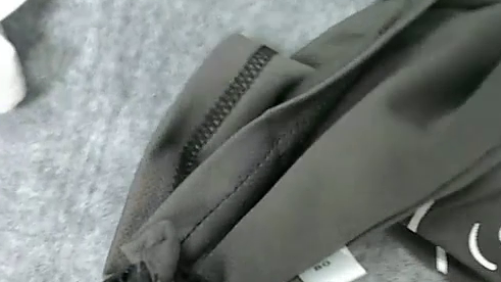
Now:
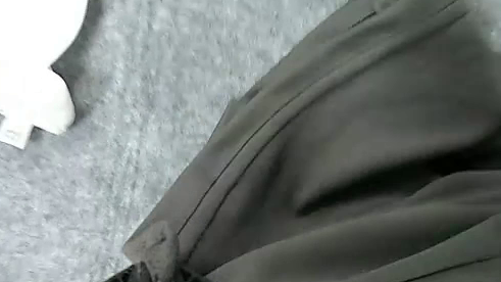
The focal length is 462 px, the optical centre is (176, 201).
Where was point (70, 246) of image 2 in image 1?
[6, 250]
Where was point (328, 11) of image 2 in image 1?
[356, 10]
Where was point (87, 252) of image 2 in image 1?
[26, 260]
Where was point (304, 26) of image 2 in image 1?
[326, 23]
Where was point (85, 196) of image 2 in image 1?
[29, 193]
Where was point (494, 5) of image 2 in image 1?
out of view
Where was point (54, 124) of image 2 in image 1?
out of view
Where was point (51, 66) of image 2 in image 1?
out of view
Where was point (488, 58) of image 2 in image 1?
out of view
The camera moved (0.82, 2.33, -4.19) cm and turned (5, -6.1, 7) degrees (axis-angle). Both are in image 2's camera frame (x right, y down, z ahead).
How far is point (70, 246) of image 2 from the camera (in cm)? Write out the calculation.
In image 1: (6, 250)
Lens distortion: small
Corrected for the turn = (6, 250) rotated by (-5, 6.1, -7) degrees = (67, 306)
Shift in y = 306 - 246 = 60 px
Pixels from centre = 306 - 201 = 105 px
Depth = (focal length * move down - pixels from centre * move ahead) / shift = (462 * 2.33 - 105 * (-4.19)) / 60 = (1076.46 - (-439.95)) / 60 = 1516.41 / 60 = 25.3 cm
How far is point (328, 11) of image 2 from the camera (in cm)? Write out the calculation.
In image 1: (356, 10)
Lens distortion: small
Corrected for the turn = (356, 10) rotated by (-5, 6.1, -7) degrees = (385, 25)
Shift in x = 385 - 328 = 57 px
Pixels from centre = 385 - 176 = 209 px
Depth = (focal length * move right - pixels from centre * move ahead) / shift = (462 * 0.82 - 209 * (-4.19)) / 57 = (378.84 - (-875.71)) / 57 = 1254.55 / 57 = 22.0 cm
